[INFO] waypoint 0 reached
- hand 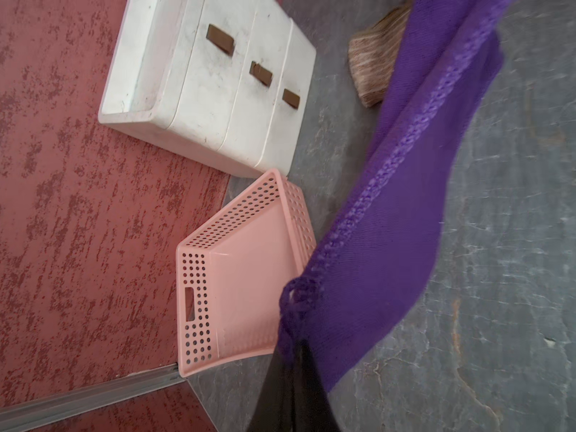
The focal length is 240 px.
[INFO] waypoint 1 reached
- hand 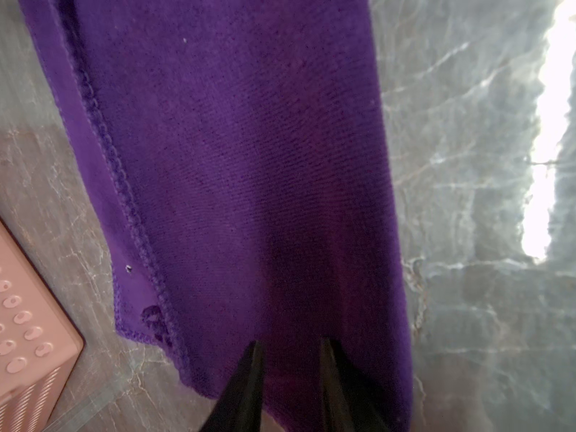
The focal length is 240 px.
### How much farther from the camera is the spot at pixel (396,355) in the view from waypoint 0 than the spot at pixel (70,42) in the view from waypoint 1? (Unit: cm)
20.0

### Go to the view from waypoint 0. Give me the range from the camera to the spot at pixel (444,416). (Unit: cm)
26.3

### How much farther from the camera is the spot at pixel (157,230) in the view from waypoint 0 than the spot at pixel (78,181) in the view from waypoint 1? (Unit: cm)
40.9

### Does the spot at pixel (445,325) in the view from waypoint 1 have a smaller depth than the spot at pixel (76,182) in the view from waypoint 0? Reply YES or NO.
YES

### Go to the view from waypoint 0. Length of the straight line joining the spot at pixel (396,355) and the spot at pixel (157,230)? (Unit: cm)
52.1

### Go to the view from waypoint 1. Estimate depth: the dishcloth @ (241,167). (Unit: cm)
8.6

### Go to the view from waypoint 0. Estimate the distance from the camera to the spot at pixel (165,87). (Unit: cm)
31.1

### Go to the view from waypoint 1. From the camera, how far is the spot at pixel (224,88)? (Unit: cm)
7.9

